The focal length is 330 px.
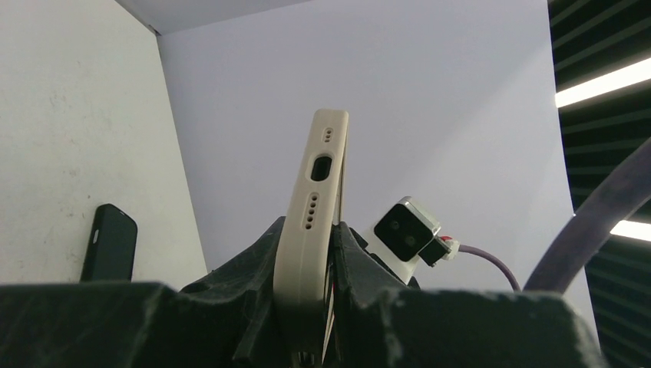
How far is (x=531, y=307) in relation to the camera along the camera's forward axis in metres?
0.03

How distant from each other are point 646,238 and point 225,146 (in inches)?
94.41

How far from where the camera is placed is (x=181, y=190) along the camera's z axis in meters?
0.70

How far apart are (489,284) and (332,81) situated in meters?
0.64

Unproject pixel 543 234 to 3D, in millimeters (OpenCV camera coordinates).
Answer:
(551, 118, 827)

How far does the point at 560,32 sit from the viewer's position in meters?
2.11

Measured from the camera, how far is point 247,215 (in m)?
0.79

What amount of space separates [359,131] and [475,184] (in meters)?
0.32

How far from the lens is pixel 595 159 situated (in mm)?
2130

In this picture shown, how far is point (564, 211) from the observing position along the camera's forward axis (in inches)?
32.74

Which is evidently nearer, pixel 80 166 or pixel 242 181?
pixel 80 166

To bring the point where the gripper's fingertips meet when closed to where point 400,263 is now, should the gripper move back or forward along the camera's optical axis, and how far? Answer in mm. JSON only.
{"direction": "forward", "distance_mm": 134}

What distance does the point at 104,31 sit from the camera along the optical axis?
54.9 cm

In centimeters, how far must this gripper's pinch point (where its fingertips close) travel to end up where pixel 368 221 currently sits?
66.3

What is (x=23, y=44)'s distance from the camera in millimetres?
381

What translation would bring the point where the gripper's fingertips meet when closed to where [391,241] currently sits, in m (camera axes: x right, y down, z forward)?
(0.063, 0.028, 0.135)

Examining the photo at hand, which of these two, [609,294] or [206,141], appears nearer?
[206,141]

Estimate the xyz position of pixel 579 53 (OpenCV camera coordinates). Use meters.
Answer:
(1.567, -0.828, 2.012)

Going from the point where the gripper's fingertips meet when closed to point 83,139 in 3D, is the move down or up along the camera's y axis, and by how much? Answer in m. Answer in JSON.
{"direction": "up", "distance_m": 0.083}

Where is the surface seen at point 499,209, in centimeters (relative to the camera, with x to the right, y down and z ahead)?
(43.6, 5.4, 82.0)

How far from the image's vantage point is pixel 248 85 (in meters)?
0.80

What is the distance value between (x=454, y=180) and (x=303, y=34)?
0.51 m

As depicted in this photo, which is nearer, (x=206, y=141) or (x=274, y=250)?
(x=274, y=250)

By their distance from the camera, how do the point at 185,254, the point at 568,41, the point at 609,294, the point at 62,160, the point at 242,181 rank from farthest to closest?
the point at 609,294 > the point at 568,41 > the point at 242,181 > the point at 185,254 > the point at 62,160

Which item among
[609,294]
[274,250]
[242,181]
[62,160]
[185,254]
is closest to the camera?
[274,250]

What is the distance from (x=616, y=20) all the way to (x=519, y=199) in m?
1.73

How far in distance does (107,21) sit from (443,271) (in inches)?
34.46
